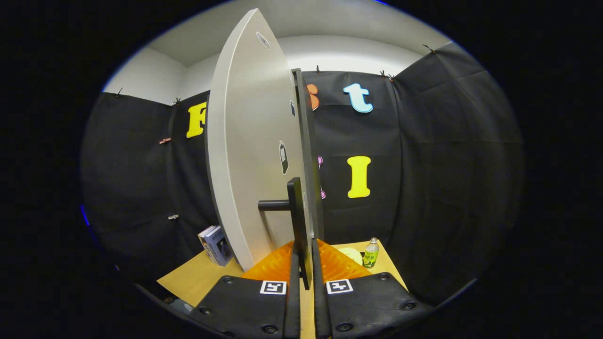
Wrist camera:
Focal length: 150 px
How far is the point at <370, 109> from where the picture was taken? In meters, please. 0.856 meters, roughly.
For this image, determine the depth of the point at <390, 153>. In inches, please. That's 34.8 inches.
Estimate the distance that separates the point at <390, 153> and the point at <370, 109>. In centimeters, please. 34.8 centimeters
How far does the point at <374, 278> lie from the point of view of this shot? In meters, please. It's roughly 0.061 meters from the lens.
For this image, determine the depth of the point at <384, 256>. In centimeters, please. The depth is 57.9 centimeters.
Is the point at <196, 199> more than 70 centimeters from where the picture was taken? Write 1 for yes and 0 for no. 1
